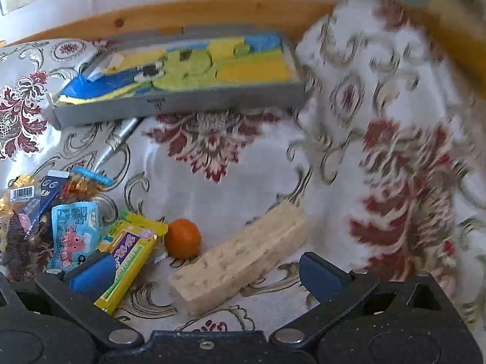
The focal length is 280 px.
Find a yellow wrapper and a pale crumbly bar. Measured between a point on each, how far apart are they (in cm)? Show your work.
Yellow wrapper: pixel (128, 259), depth ≈ 22.3 cm
Pale crumbly bar: pixel (242, 263), depth ≈ 20.8 cm
Offset across the image ≈ 9.2 cm
Depth offset = 22.3 − 20.8 = 1.5 cm
Distance = √(offset across the image² + depth offset²) = √(9.2² + 1.5²) = 9.3 cm
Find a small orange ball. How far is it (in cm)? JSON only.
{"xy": [183, 239], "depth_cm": 24.9}
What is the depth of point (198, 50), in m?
0.496
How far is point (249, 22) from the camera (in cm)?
47.0
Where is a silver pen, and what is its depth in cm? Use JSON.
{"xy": [117, 145], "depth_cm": 34.6}
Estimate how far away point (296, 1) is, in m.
0.428
